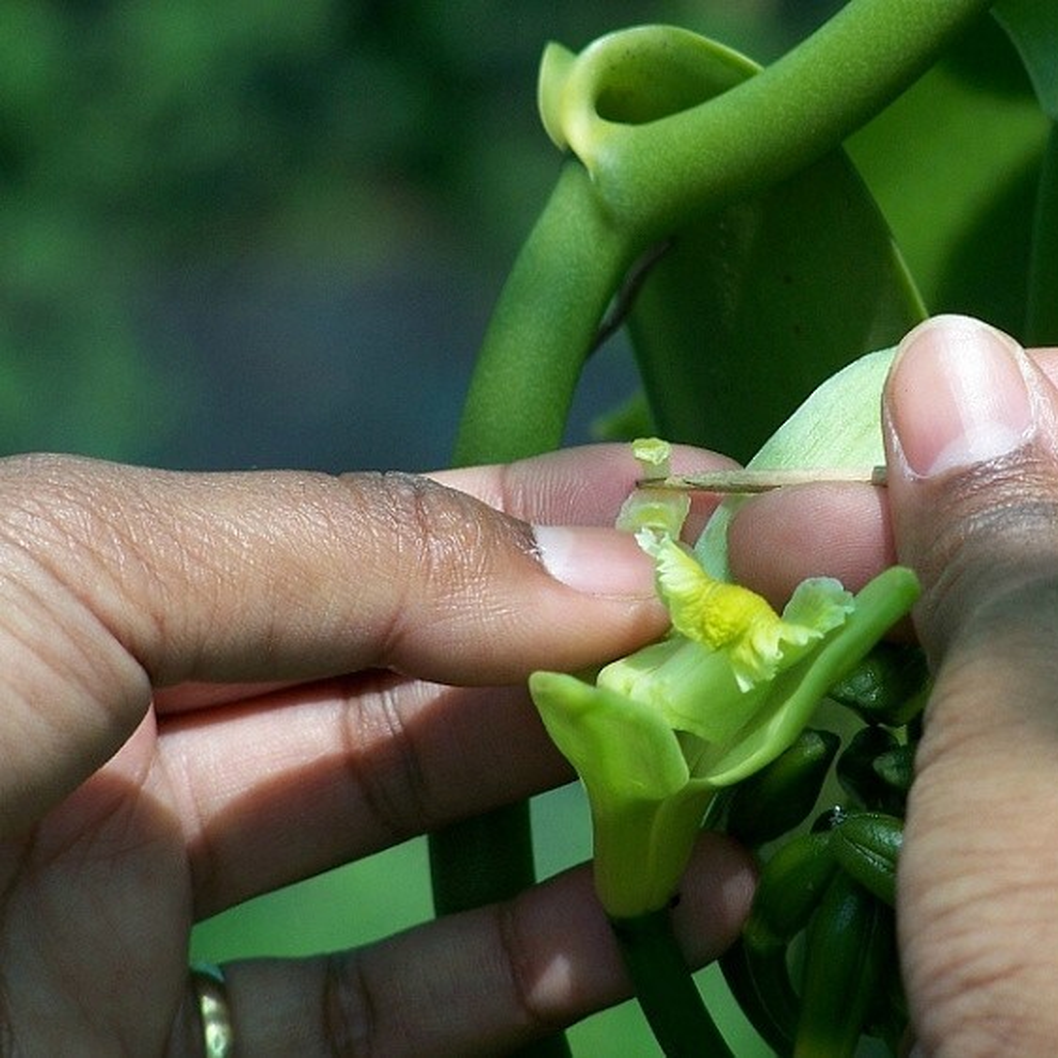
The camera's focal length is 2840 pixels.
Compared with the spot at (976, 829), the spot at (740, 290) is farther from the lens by 8.0 centimetres.
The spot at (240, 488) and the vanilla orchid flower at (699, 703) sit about 4.8 centimetres from each other.
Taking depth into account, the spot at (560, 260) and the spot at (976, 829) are 8.7 centimetres apart.
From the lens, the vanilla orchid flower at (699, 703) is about 24.7 centimetres away.
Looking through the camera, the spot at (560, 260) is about 27.8 centimetres away.
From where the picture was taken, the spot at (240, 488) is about 26.0 centimetres away.
